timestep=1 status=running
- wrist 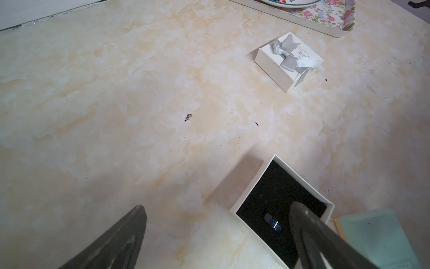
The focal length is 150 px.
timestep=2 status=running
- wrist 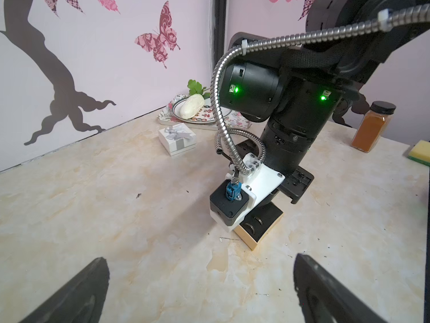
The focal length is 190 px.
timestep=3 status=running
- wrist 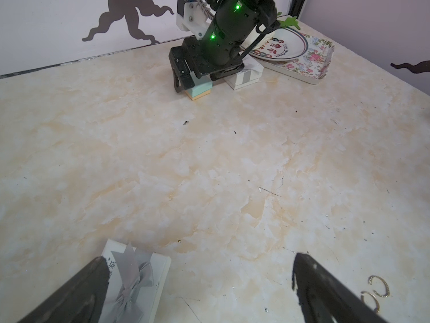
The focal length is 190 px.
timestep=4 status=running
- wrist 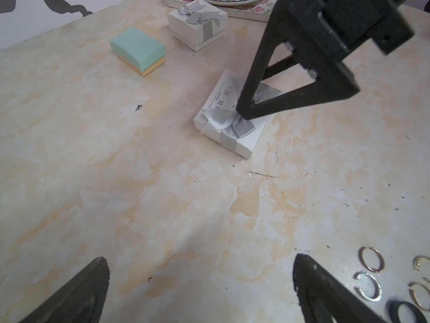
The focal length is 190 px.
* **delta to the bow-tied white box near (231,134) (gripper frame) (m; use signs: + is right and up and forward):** 0.034, 0.016, 0.132
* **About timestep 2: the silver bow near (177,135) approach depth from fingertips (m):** 0.388
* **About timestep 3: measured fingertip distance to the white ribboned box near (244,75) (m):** 0.407
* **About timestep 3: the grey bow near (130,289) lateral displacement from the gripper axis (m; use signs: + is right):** -0.068
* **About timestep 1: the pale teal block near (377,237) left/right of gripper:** right
